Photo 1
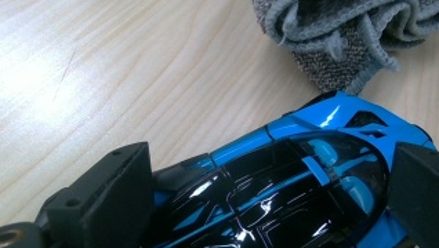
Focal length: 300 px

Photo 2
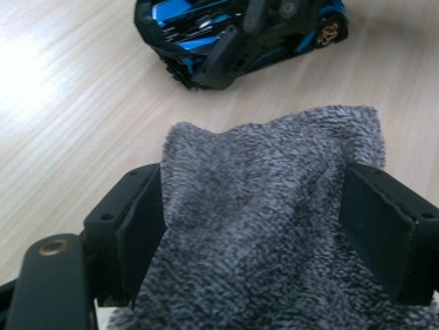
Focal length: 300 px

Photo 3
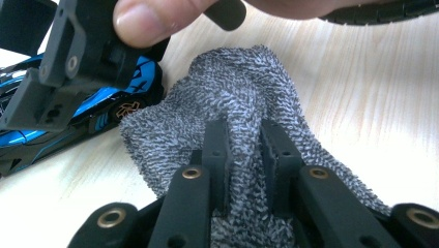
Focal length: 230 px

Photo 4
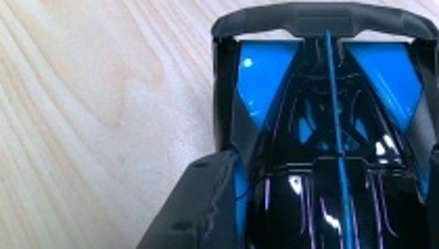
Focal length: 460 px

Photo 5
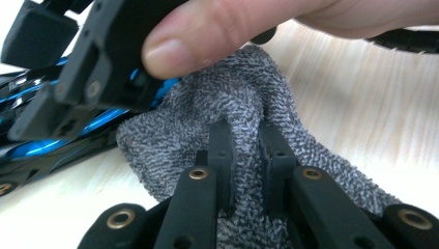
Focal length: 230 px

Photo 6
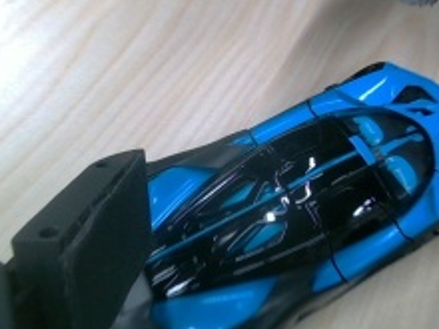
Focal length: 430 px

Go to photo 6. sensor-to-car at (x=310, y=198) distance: 135 mm
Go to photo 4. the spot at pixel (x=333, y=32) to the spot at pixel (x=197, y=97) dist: 61 mm
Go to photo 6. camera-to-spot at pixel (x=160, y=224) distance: 135 mm
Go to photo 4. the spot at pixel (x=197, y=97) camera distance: 169 mm
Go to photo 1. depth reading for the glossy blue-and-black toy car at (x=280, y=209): 90 mm
